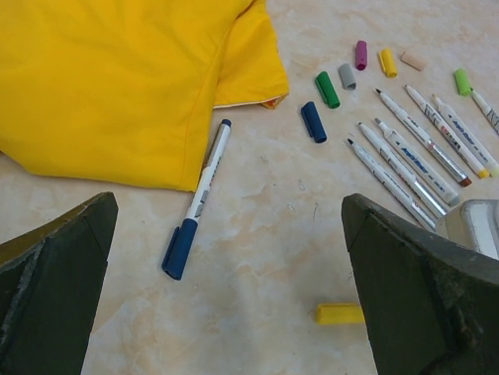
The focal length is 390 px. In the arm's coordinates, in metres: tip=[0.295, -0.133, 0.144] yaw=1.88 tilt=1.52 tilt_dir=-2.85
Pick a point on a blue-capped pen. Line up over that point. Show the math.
Blue-capped pen: pixel (175, 260)
Spot straight below the gripper: (175, 300)
Gap right in the image: about -0.003 m
Gap up in the image: about 0.022 m
Image right, in the arm's axes = (cos(yaw), sin(yaw)) = (cos(1.88), sin(1.88)) = (-0.304, 0.953)
Image up, in the arm's axes = (-sin(yaw), cos(yaw)) = (-0.953, -0.304)
Move = gap right * image right + gap up * image up = -0.003 * (-0.304, 0.953) + 0.022 * (-0.953, -0.304) = (-0.020, -0.010) m
Target = tip + move = (0.295, -0.133) + (-0.020, -0.010) = (0.275, -0.143) m
Distance to move = sqrt((-0.020)^2 + (-0.010)^2) = 0.022 m
Lined up before moving (within 0.02 m)? 0.022 >= 0.02, so no
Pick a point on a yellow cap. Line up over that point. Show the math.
Yellow cap: pixel (340, 312)
Spot straight below the gripper: (175, 300)
Gap right in the image: about 0.115 m
Gap up in the image: about -0.001 m
Image right, in the arm's axes = (cos(yaw), sin(yaw)) = (cos(1.88), sin(1.88)) = (-0.304, 0.953)
Image up, in the arm's axes = (-sin(yaw), cos(yaw)) = (-0.953, -0.304)
Move = gap right * image right + gap up * image up = 0.115 * (-0.304, 0.953) + (-0.001) * (-0.953, -0.304) = (-0.034, 0.110) m
Target = tip + move = (0.295, -0.133) + (-0.034, 0.110) = (0.261, -0.023) m
Distance to move = sqrt((-0.034)^2 + 0.110^2) = 0.115 m
Lined up before moving (within 0.02 m)? 0.115 >= 0.02, so no
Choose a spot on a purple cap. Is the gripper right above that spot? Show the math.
Purple cap: pixel (362, 50)
Spot straight below the gripper: (175, 300)
Gap right in the image: about 0.191 m
Gap up in the image: about 0.295 m
Image right, in the arm's axes = (cos(yaw), sin(yaw)) = (cos(1.88), sin(1.88)) = (-0.304, 0.953)
Image up, in the arm's axes = (-sin(yaw), cos(yaw)) = (-0.953, -0.304)
Move = gap right * image right + gap up * image up = 0.191 * (-0.304, 0.953) + 0.295 * (-0.953, -0.304) = (-0.339, 0.092) m
Target = tip + move = (0.295, -0.133) + (-0.339, 0.092) = (-0.044, -0.041) m
Distance to move = sqrt((-0.339)^2 + 0.092^2) = 0.351 m
Lined up (within 0.02 m)? 0.351 >= 0.02, so no
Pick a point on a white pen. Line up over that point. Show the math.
White pen: pixel (448, 113)
Spot straight below the gripper: (175, 300)
Gap right in the image: about 0.291 m
Gap up in the image: about 0.228 m
Image right, in the arm's axes = (cos(yaw), sin(yaw)) = (cos(1.88), sin(1.88)) = (-0.304, 0.953)
Image up, in the arm's axes = (-sin(yaw), cos(yaw)) = (-0.953, -0.304)
Move = gap right * image right + gap up * image up = 0.291 * (-0.304, 0.953) + 0.228 * (-0.953, -0.304) = (-0.306, 0.208) m
Target = tip + move = (0.295, -0.133) + (-0.306, 0.208) = (-0.011, 0.075) m
Distance to move = sqrt((-0.306)^2 + 0.208^2) = 0.370 m
Lined up before moving (within 0.02 m)? 0.370 >= 0.02, so no
